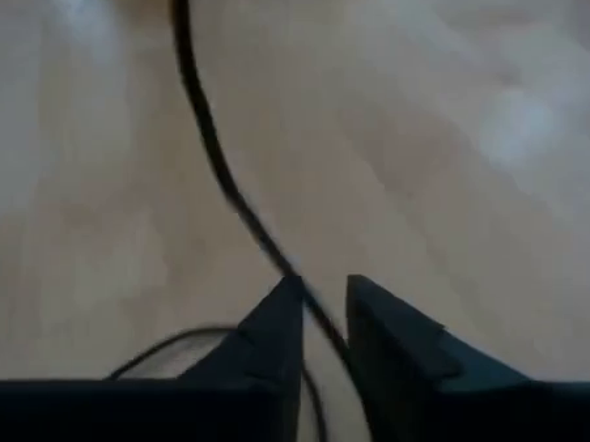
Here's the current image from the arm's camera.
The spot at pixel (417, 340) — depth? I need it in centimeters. Measured from the camera, the spot at pixel (417, 340) is 7.1 cm away.
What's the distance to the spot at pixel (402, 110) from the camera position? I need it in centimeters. From the look of it, the spot at pixel (402, 110) is 19.0 cm from the camera.
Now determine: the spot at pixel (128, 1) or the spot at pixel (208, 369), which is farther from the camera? Comparing the spot at pixel (208, 369) and the spot at pixel (128, 1), the more distant object is the spot at pixel (128, 1).
